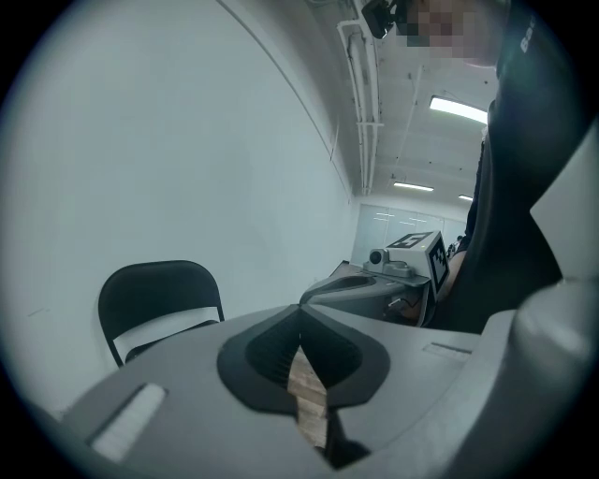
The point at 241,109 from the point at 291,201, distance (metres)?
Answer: That's roughly 0.715 m.
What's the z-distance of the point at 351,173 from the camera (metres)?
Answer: Close to 3.109 m.
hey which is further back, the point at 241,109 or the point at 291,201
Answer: the point at 291,201
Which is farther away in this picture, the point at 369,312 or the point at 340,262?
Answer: The point at 340,262 is the farther one.
